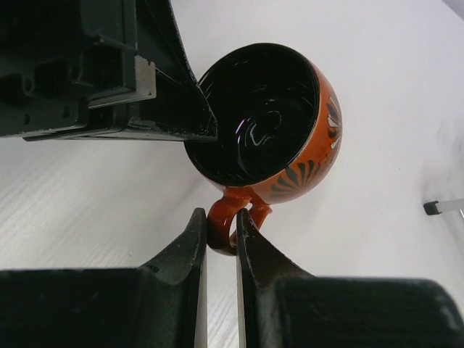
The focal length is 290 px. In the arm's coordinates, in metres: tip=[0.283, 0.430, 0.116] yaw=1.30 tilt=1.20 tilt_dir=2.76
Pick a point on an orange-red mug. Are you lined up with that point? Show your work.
Orange-red mug: at (274, 105)
Going straight down, the gripper lands at: (224, 214)
Offset right in the image ≈ 0.025 m
Offset up in the image ≈ 0.063 m
Image right, in the arm's axes = (cos(yaw), sin(yaw)) = (cos(1.30), sin(1.30)) = (0.267, 0.964)
Image up, in the arm's axes = (-sin(yaw), cos(yaw)) = (-0.964, 0.267)
Move = offset right × image right + offset up × image up = 0.025 × (0.267, 0.964) + 0.063 × (-0.964, 0.267) = (-0.054, 0.041) m
Goal = tip + move = (0.283, 0.430) + (-0.054, 0.041) = (0.229, 0.471) m
Distance to move = √((-0.054)² + 0.041²) = 0.068 m
Lined up (within 0.02 m)? 0.068 ≥ 0.02, so no
